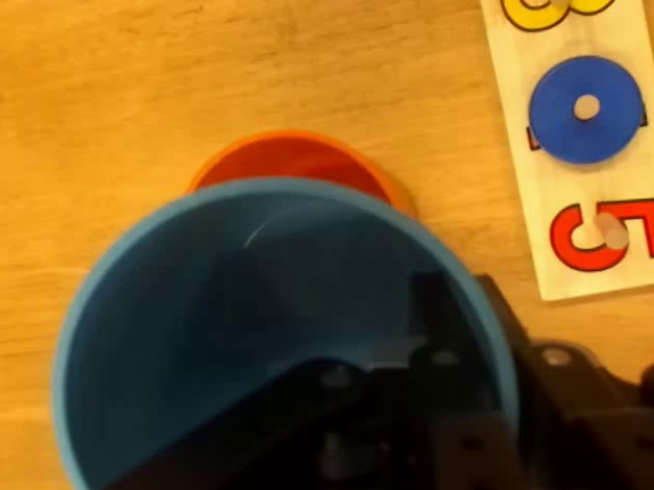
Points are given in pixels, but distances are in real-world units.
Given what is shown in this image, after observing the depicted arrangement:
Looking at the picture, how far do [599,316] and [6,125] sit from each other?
274mm

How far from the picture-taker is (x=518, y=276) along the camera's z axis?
0.30 m

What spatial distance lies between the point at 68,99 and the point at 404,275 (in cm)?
21.7

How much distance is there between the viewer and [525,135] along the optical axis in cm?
28.6

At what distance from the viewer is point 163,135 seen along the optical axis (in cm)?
33.5

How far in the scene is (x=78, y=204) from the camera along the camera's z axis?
351mm

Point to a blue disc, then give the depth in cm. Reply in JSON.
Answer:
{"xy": [560, 122], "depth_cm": 27.3}

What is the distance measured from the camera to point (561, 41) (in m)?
0.28

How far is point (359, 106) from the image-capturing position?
0.31m

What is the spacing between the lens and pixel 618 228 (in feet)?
0.92

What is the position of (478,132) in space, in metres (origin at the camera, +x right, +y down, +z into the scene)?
(0.059, -0.044, 0.300)

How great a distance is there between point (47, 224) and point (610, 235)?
0.808ft

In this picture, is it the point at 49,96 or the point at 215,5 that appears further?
the point at 49,96

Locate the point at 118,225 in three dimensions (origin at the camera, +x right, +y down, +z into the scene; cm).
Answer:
(-9.5, -0.9, 34.7)

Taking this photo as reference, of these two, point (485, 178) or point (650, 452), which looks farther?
point (485, 178)

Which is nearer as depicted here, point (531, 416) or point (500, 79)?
point (531, 416)

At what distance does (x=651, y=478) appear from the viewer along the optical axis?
91mm

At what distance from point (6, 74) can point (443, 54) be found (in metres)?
0.20
